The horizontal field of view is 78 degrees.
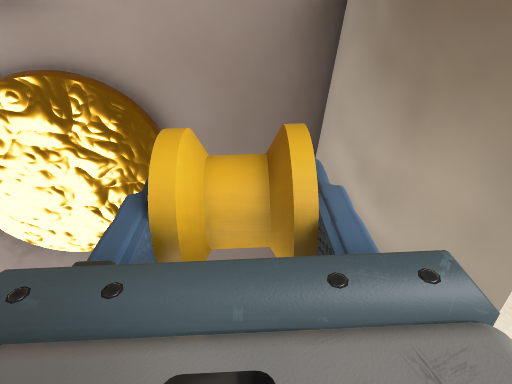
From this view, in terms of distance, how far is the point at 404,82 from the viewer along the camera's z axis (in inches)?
7.59

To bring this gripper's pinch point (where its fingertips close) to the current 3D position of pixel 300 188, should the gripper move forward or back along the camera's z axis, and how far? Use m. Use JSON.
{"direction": "back", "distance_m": 0.048}

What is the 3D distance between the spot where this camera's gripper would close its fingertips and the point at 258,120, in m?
0.15

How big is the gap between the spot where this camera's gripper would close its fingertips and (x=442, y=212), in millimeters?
112

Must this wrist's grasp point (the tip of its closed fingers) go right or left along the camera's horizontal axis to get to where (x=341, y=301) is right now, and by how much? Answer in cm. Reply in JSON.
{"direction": "right", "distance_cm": 2.7}

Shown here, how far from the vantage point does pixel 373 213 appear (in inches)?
9.13

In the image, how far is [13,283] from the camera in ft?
0.24

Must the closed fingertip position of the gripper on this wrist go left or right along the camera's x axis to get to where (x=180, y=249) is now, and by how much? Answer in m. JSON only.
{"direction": "left", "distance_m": 0.019}

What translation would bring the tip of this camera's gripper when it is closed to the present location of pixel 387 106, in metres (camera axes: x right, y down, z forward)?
(0.097, -0.050, 0.046)

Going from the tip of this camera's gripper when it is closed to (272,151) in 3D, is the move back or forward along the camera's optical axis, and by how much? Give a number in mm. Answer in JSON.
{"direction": "back", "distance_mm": 29}

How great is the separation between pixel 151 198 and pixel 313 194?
0.194ft

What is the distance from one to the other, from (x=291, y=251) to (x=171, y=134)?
2.68 inches

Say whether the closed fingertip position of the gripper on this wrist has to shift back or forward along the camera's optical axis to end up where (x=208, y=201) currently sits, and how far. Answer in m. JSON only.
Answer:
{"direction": "back", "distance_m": 0.036}

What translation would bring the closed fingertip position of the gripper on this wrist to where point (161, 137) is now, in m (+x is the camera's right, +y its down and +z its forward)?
(-0.029, -0.015, -0.035)

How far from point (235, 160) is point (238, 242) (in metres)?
0.04

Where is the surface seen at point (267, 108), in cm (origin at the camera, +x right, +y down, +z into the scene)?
(1.1, -7.9, 29.8)

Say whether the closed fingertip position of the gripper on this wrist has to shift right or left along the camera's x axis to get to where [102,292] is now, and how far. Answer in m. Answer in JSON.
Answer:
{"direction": "left", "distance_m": 0.025}

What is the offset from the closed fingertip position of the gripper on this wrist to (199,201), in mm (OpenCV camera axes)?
(-13, 11, -38)

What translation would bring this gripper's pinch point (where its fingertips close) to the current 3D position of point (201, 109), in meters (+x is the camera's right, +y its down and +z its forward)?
(-0.040, -0.068, 0.123)

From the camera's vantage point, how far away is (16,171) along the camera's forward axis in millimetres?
269
